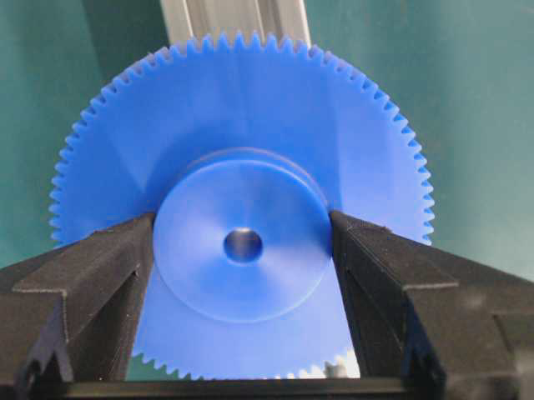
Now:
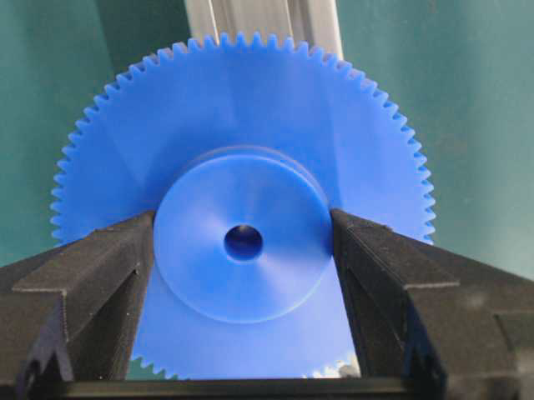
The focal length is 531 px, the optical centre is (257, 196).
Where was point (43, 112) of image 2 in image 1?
[38, 116]
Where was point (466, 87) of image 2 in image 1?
[441, 85]
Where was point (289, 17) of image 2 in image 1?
[262, 20]
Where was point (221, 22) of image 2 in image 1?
[198, 27]
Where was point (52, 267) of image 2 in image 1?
on the gripper
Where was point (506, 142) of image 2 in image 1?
[482, 138]
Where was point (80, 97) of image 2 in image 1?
[72, 101]
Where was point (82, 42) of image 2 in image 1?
[73, 49]
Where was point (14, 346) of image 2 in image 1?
on the gripper
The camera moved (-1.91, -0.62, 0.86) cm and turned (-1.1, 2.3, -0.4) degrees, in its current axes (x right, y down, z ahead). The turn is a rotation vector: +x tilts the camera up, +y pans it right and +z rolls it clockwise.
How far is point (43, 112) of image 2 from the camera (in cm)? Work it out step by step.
Match in image 1: (38, 116)
Lens distortion: small
Without the rotation = (38, 116) rotated by (1.1, -2.3, 0.4) degrees = (13, 102)
Shift in x = 13 - 43 = -30 px
Pixels from centre = 13 - 257 = -244 px
Depth = (focal length × move right - pixels from centre × move ahead) / shift = (531 × (-1.91) - (-244) × 0.86) / (-30) = (-1014.21 - (-209.84)) / (-30) = -804.37 / (-30) = 26.8 cm
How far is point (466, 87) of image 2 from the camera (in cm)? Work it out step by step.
Match in image 1: (441, 85)
Lens distortion: small
Without the rotation = (441, 85) rotated by (1.1, -2.3, 0.4) degrees = (419, 77)
Shift in x = 419 - 466 = -47 px
Pixels from centre = 419 - 257 = 162 px
Depth = (focal length × move right - pixels from centre × move ahead) / shift = (531 × (-1.91) - 162 × 0.86) / (-47) = (-1014.21 - 139.32) / (-47) = -1153.53 / (-47) = 24.5 cm
